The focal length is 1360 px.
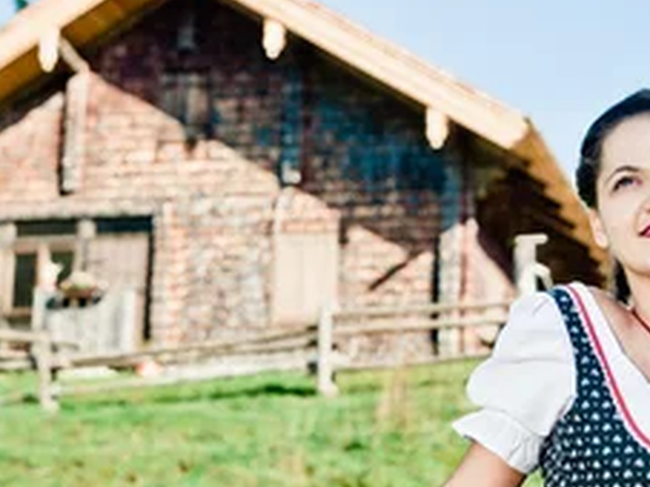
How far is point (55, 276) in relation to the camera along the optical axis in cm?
1898

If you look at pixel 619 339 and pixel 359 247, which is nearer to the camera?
pixel 619 339

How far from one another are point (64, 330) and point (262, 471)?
8923mm

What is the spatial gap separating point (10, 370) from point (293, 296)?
13.6 feet

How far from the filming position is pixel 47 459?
11.0 metres

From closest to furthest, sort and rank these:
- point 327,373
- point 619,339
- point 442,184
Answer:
point 619,339
point 327,373
point 442,184

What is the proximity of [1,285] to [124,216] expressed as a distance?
208cm

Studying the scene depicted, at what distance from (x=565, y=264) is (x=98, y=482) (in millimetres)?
13217

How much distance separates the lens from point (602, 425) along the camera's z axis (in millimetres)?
2084

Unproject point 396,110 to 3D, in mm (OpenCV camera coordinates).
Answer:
(923, -1710, 17664)

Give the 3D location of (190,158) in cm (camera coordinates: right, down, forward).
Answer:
(-183, -114, 1859)

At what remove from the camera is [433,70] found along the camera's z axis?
52.7ft

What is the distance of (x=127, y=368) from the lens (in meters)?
17.6

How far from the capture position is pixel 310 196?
1793 centimetres

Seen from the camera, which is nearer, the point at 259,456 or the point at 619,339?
the point at 619,339

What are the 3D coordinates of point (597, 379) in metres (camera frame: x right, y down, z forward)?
(0.43, 0.21, 2.12)

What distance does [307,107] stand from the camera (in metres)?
18.2

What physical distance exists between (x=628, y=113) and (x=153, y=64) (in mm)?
17065

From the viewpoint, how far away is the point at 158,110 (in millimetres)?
18923

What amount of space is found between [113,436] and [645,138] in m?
10.1

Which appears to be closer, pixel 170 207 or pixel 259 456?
pixel 259 456

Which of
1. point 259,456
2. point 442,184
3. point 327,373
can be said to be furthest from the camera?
point 442,184

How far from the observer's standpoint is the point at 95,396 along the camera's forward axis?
15.1 metres
